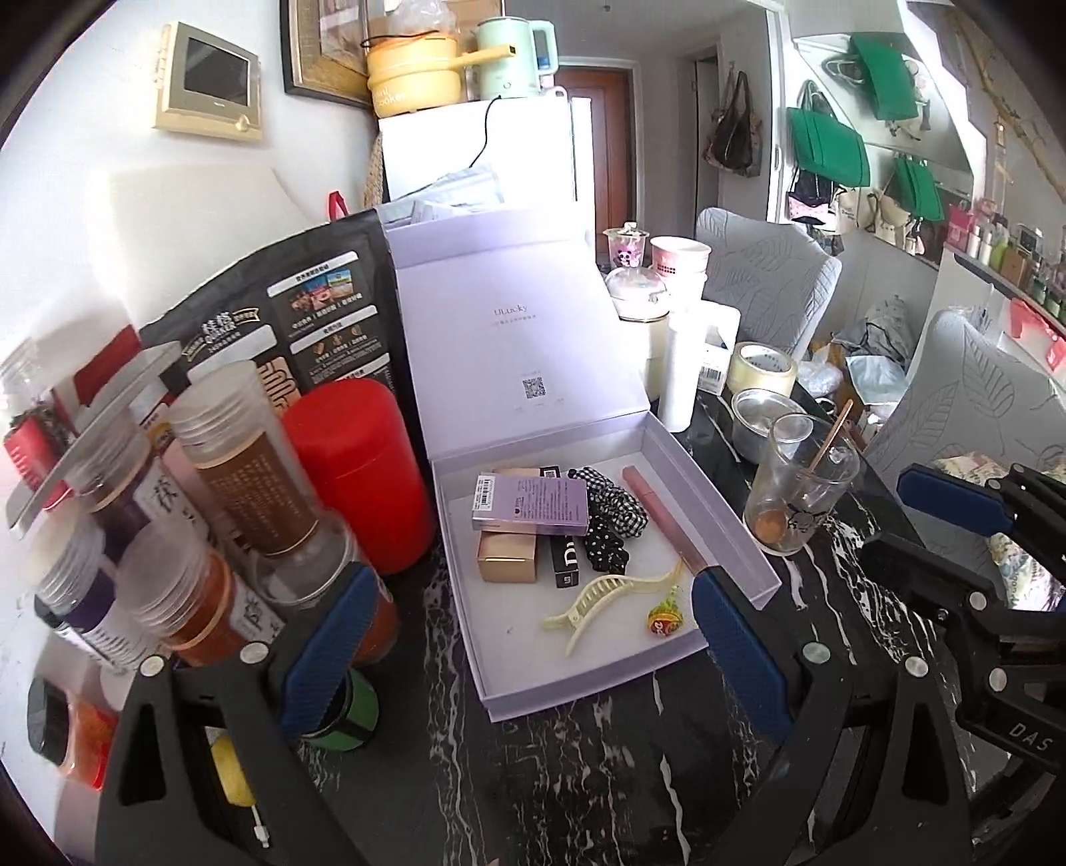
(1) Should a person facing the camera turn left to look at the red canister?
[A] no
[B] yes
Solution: [A] no
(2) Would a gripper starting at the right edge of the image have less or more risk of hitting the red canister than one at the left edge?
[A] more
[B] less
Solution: [B] less
